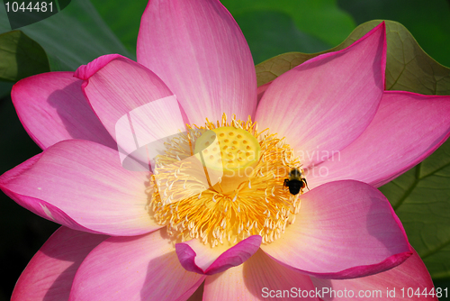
**Would a ruler show the yellow seed pod located at x=228, y=156 as wider than 2 inches? Answer yes or no.**
no

**Am I right that the lotus flower center located at x=223, y=185 is wider than 7 inches? Answer yes or no.**
no

**Along the viewing direction, how far away is the lotus flower center located at x=223, y=185? A rough figure will do. Write numbers in words.**
eleven inches

